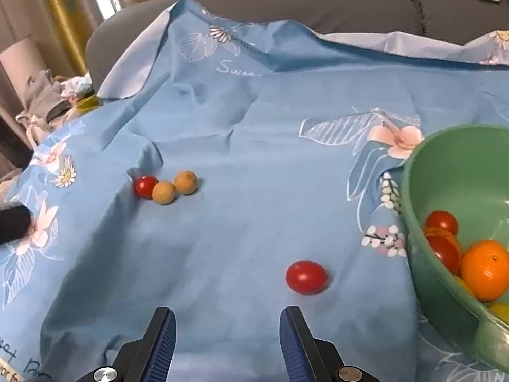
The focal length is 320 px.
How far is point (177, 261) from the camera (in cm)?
29.1
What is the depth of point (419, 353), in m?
0.175
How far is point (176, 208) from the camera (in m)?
0.343
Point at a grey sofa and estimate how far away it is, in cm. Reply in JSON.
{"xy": [335, 4], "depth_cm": 46.6}
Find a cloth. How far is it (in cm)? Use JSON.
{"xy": [232, 127], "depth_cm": 36.8}
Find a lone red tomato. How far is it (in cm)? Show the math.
Pixel: (305, 277)
Edges: (285, 277), (329, 277)
Apparent span = 329 - 285 = 44 px
Actual span: about 3.3 cm
Distance from the camera = focal length * actual span / apparent span = 320 * 3.3 / 44 = 24.0 cm
